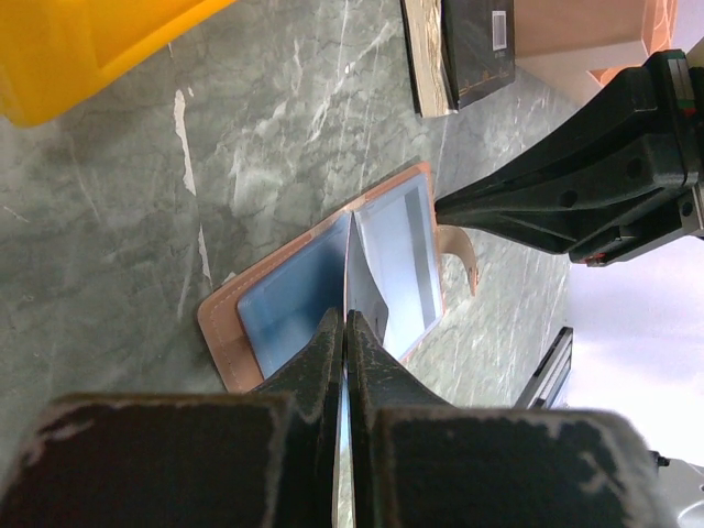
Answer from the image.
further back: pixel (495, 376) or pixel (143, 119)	pixel (495, 376)
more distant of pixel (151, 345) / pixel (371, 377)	pixel (151, 345)
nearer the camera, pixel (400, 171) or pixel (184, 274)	pixel (184, 274)
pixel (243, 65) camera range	14.5 cm
